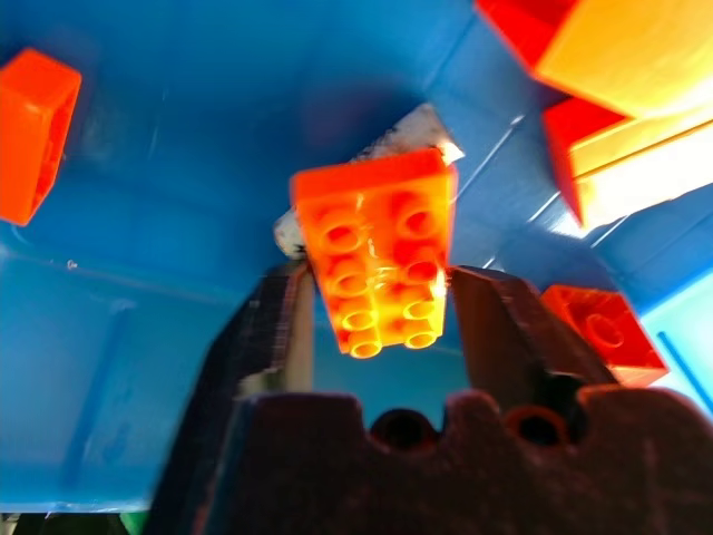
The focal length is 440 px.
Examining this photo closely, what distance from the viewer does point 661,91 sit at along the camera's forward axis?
0.063m

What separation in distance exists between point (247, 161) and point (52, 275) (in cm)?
6.0

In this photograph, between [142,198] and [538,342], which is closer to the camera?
[538,342]

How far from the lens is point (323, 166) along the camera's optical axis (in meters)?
0.100

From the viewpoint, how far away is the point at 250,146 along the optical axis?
9.7 centimetres

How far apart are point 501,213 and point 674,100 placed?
55 mm

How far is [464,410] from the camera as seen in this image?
0.060 meters

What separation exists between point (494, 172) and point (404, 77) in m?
0.034

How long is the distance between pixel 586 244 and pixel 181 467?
4.93 inches

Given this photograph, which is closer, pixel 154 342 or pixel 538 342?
pixel 538 342

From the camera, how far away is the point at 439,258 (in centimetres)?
10.6

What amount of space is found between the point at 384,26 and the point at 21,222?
0.267ft

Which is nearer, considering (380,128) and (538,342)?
(538,342)

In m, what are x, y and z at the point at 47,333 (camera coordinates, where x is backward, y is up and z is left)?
(-0.105, -0.016, 0.074)

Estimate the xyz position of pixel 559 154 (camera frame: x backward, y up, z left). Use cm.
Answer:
(-10.0, 2.6, -4.8)

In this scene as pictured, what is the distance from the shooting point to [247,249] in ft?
0.377

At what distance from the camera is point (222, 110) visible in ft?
0.300

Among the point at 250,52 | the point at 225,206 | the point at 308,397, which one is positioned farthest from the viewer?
the point at 225,206

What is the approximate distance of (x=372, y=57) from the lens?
8.6 centimetres

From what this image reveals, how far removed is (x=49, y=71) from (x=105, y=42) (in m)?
0.011

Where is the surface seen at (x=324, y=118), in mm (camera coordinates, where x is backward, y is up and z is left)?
(-93, 32, 6)

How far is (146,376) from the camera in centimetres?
11.1

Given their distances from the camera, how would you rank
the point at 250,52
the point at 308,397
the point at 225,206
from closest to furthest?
the point at 308,397 → the point at 250,52 → the point at 225,206
